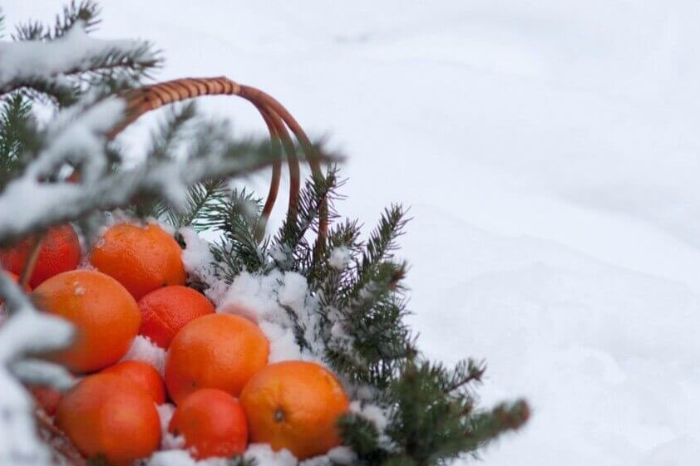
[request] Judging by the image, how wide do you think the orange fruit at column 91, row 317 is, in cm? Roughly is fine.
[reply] To grasp the orange fruit at column 91, row 317, the gripper must open about 7 cm.
